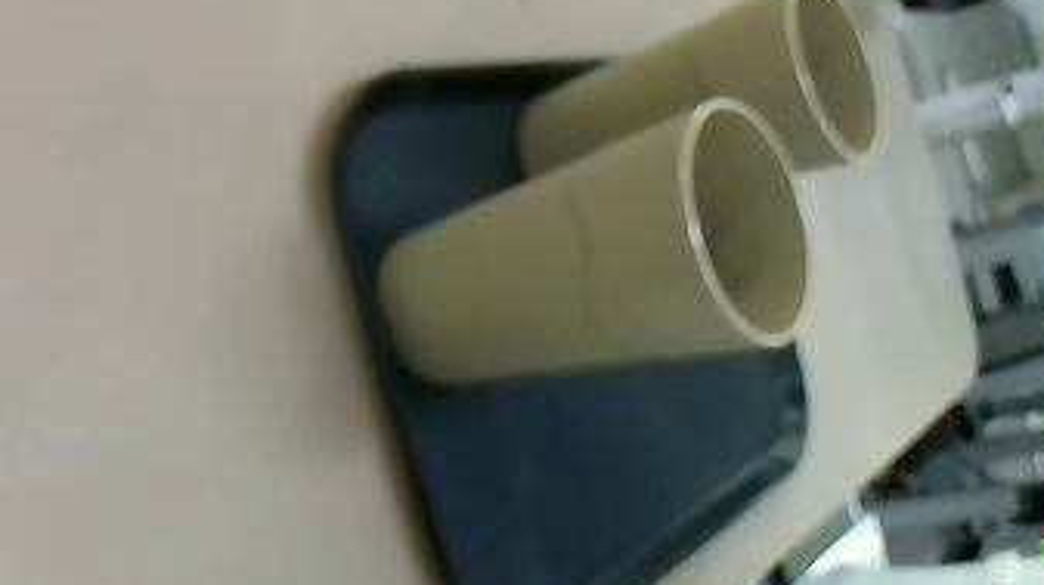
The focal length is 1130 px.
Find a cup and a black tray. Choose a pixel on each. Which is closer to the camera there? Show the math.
Cup: pixel (661, 249), depth: about 35.3 cm
Black tray: pixel (565, 484), depth: about 52.1 cm
Compare the depths: 35.3 < 52.1
Closer to the camera: cup
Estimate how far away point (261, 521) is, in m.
0.387
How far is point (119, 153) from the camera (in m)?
0.363
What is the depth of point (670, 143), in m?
0.359
